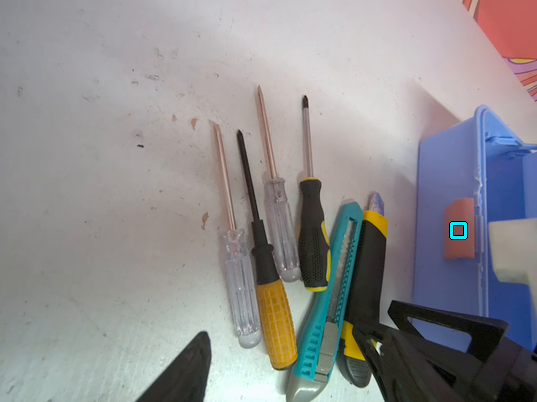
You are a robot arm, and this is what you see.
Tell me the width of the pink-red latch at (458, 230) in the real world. about 2.6 cm
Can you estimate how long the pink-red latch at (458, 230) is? about 4.8 cm
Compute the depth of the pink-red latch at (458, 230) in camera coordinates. about 20.8 cm
